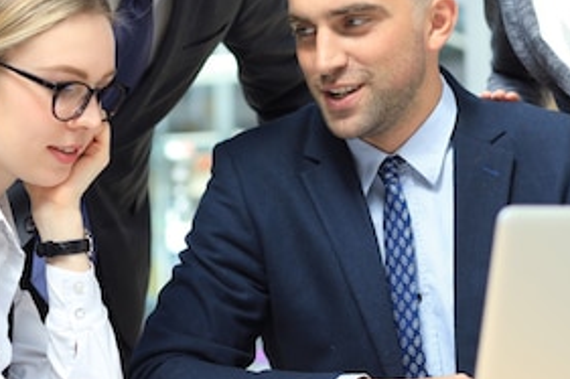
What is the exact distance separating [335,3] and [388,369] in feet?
1.58

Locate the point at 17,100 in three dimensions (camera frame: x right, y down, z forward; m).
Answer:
(-0.30, -0.10, 1.78)

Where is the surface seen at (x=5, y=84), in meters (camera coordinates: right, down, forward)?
(-0.32, -0.12, 1.78)

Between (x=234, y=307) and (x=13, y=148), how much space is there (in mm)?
414

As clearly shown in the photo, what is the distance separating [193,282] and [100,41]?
0.39 m

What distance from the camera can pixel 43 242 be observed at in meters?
1.88

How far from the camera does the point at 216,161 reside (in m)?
2.16

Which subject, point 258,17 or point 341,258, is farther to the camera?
point 258,17

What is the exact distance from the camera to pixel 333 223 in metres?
2.02

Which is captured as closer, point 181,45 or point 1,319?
point 1,319

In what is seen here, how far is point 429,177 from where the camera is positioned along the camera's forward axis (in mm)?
2067

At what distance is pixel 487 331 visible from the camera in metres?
1.15

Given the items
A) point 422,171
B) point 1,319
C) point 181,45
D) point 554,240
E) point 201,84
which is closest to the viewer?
point 554,240

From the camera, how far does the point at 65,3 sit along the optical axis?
180cm

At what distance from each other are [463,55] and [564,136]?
244 centimetres

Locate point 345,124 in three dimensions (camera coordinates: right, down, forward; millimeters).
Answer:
(79, -85, 2025)

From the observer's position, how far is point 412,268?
2.02 meters

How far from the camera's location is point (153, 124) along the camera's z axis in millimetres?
2681

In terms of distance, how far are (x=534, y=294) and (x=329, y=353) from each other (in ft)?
2.87

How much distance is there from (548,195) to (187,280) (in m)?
0.49

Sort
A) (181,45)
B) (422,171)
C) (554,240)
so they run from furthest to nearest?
(181,45) → (422,171) → (554,240)

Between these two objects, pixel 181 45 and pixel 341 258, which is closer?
pixel 341 258

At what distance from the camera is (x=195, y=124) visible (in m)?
6.13
